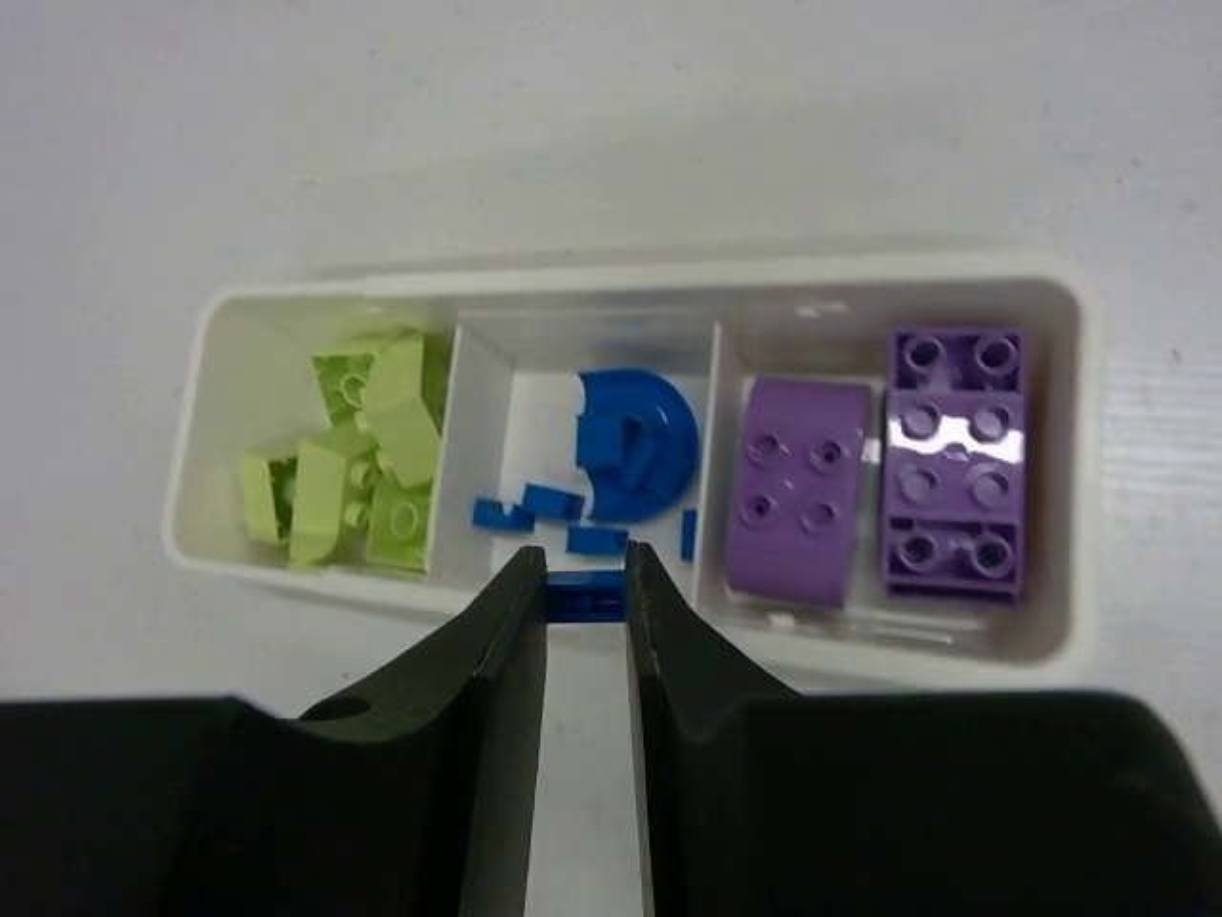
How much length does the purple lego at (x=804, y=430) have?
6.0 centimeters

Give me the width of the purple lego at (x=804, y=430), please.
3.1 centimeters

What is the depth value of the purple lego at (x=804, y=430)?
19.7 centimeters

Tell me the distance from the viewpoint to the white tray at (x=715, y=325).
21.8 centimeters

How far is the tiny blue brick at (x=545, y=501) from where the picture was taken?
24.8 centimeters

